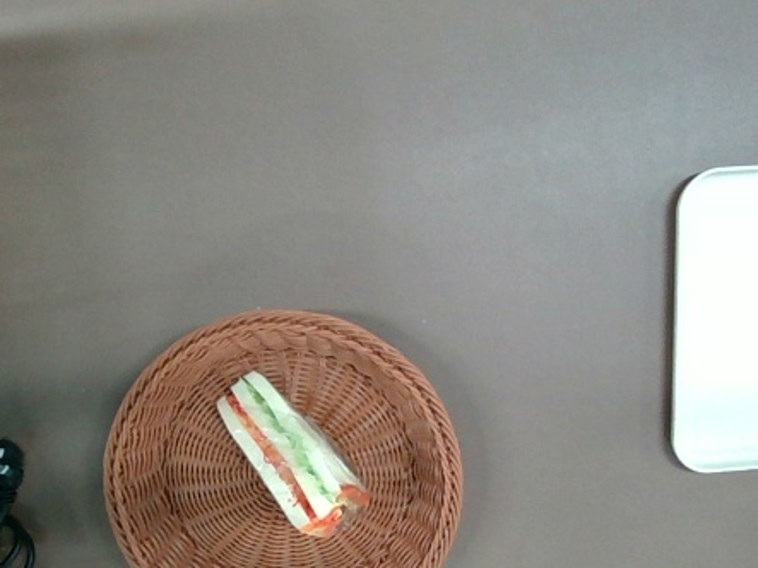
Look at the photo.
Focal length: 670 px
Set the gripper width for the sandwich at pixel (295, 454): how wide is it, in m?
0.056 metres
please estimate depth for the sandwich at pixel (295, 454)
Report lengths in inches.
19.7 inches
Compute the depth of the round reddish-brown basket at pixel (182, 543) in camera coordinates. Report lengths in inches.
23.2 inches
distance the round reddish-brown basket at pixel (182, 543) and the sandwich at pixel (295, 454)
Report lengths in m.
0.168 metres
